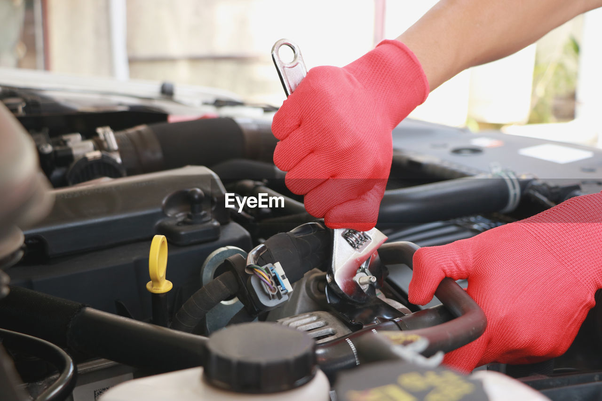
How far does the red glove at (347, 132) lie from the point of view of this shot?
69.4 cm
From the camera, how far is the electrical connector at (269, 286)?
62.9 cm
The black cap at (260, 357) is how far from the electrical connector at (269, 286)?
18.4 cm
